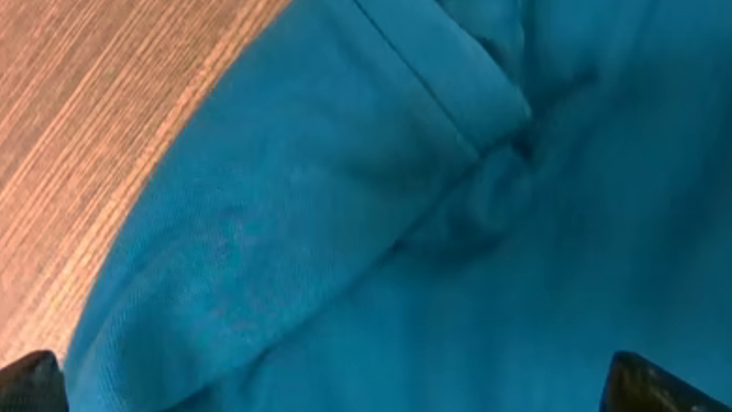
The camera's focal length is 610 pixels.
Estimate depth: the surface at 60,250. Measure in cm. Round it. -> 22 cm.
what is distance of the surface at 115,178 to the camera
Measure in cm. Round it. -> 22 cm.
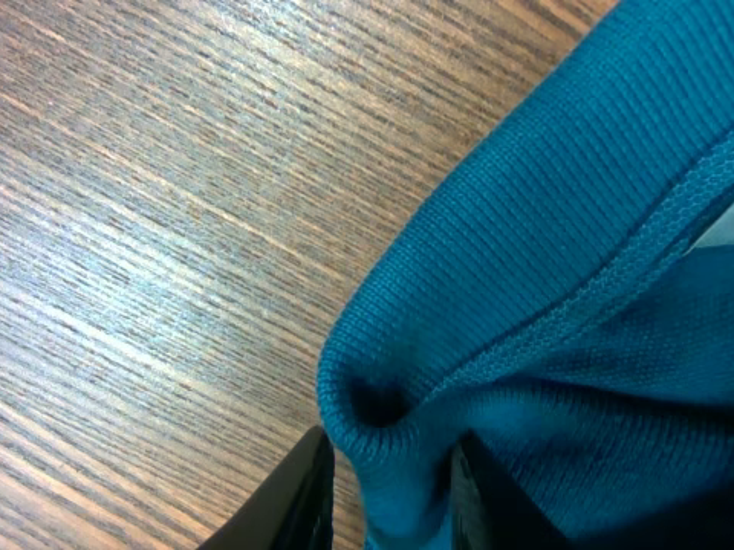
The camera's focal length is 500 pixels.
Estimate depth: the surface at 413,460. Measure in cm. Round it. -> 9 cm.
what is distance of the surface at 613,298 to the camera
Measure in cm. Round it. -> 8 cm.
